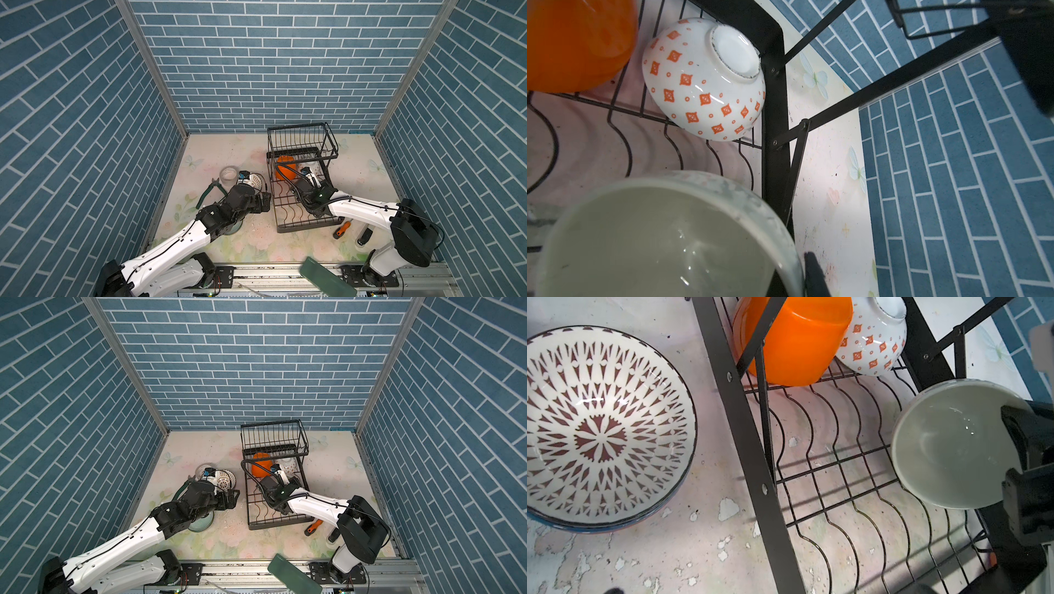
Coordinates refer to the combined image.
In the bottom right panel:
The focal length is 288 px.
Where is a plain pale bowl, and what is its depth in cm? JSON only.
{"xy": [949, 445], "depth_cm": 29.5}
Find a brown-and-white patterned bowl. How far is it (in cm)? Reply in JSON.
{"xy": [584, 429], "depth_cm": 20.8}
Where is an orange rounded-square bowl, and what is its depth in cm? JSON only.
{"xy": [799, 328], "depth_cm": 25.5}
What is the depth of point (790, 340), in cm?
26.4
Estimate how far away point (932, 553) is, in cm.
33.6
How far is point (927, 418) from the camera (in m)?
0.284
